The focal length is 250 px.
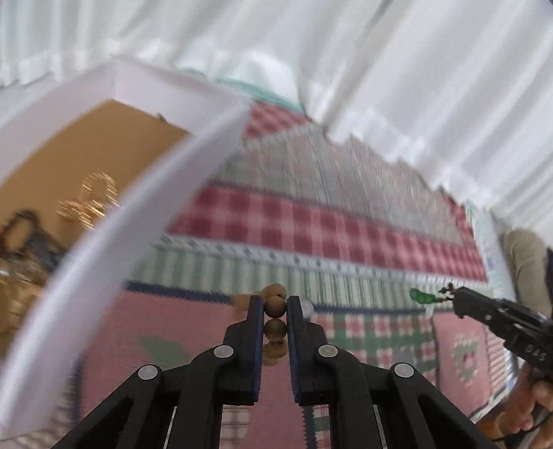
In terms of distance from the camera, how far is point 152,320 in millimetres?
216

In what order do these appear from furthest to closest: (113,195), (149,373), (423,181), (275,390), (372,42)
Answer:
(423,181) → (372,42) → (113,195) → (275,390) → (149,373)

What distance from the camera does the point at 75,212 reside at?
23.6cm

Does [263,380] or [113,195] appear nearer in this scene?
[263,380]

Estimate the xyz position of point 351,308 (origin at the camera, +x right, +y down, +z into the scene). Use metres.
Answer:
(0.101, 0.111, 0.306)

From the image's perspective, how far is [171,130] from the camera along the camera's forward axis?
0.371 meters

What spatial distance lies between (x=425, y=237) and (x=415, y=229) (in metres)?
0.031

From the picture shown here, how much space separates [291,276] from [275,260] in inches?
1.14

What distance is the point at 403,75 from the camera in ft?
1.401

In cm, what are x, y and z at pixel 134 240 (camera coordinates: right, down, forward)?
(-13.2, 1.3, 20.2)

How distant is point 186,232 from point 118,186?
4.77 inches

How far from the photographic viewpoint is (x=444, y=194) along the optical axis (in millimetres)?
629

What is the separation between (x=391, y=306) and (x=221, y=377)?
0.336m

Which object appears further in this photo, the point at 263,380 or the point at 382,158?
the point at 382,158

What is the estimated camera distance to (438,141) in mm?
538

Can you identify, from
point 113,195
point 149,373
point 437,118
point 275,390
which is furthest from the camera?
point 437,118

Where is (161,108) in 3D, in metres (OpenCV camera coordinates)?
(-0.198, -0.207, 0.363)

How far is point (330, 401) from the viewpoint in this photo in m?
0.061

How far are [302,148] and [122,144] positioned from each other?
0.327 meters

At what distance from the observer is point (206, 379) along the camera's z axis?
0.058 metres

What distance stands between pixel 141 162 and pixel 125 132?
0.087m

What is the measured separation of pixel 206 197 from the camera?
0.324 m

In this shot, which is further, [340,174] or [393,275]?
[340,174]
